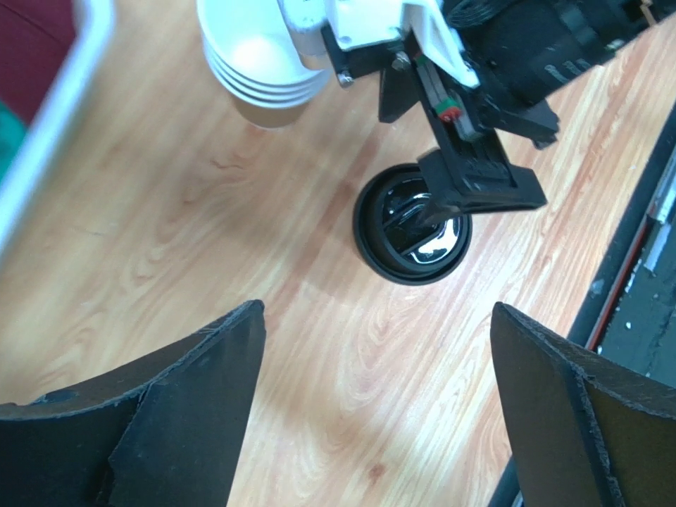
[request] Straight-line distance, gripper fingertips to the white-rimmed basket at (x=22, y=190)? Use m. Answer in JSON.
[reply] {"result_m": 0.240}
